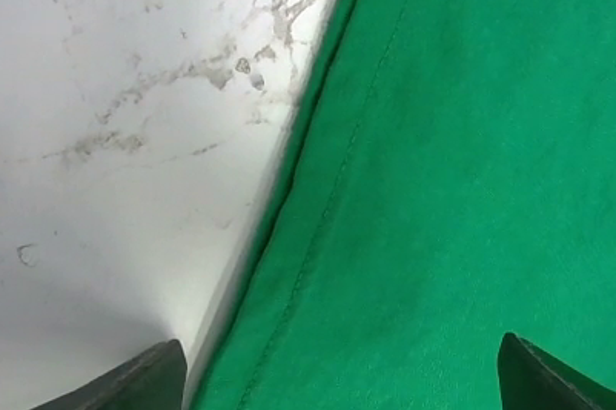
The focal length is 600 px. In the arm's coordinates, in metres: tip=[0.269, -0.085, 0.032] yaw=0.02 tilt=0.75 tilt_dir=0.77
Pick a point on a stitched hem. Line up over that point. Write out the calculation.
Stitched hem: at (306, 263)
Where the gripper would land: (289, 319)
Gap right in the image ≈ 0.005 m
Gap up in the image ≈ 0.016 m
Image right, in the arm's axes = (cos(yaw), sin(yaw)) = (cos(0.02), sin(0.02)) = (1.000, 0.020)
Image up, in the arm's axes = (-sin(yaw), cos(yaw)) = (-0.020, 1.000)
Move = gap right * image right + gap up * image up = 0.005 * (1.000, 0.020) + 0.016 * (-0.020, 1.000) = (0.005, 0.016) m
New position = tip + move = (0.269, -0.085) + (0.005, 0.016) = (0.274, -0.069) m
Length of the move = sqrt(0.005^2 + 0.016^2) = 0.017 m
Lined up before moving (within 0.02 m)? 0.017 < 0.02, so yes
